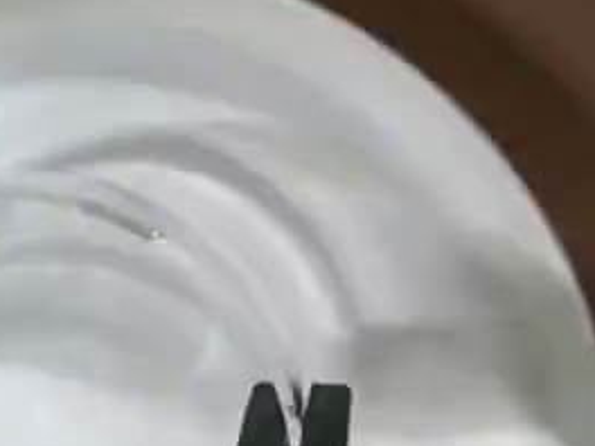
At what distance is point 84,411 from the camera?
177 mm

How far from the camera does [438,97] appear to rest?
0.139m

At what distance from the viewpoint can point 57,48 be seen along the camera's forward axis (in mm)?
155

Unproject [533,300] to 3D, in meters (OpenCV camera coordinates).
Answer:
(0.041, 0.013, 0.150)

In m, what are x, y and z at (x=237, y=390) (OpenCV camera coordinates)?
(-0.011, 0.032, 0.172)

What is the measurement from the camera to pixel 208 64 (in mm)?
151

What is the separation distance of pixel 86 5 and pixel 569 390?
106 mm

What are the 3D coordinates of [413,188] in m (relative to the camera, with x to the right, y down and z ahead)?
(0.020, -0.006, 0.151)

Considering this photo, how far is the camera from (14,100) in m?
0.162

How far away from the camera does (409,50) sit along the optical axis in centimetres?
16.0

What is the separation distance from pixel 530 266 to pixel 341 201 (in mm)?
35

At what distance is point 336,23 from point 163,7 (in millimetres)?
30

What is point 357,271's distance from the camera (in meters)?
0.160

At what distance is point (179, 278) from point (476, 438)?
0.062 metres

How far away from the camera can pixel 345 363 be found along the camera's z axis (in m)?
0.166

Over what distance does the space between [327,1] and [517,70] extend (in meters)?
0.037

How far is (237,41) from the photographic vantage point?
0.147m
